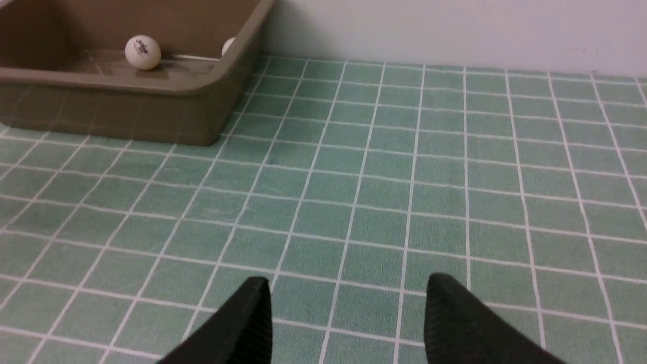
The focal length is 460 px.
Please tell me the depth of the box at x=126, y=86 as seen from the camera. I need it in centimeters. A rough figure will do. Reply in plain English. -> In camera coordinates, the box at x=126, y=86 has a depth of 39 centimetres.
Report the depth value at the point at x=516, y=53. I need it in centimeters. A rough figure will do. Reply in plain English. -> The estimated depth of the point at x=516, y=53 from the camera is 56 centimetres.
Quick one: depth of the point at x=591, y=287, in centimeters? A rough figure will do. Reply in plain English. -> Along the camera's viewing axis, the point at x=591, y=287 is 35 centimetres out.
Can you tell how far the point at x=356, y=323 is from the camera, in centimeters? A rough figure will do. Reply in plain English. -> The point at x=356, y=323 is at a depth of 33 centimetres.
is the point at x=532, y=221 closer than 75 centimetres to the camera -> yes
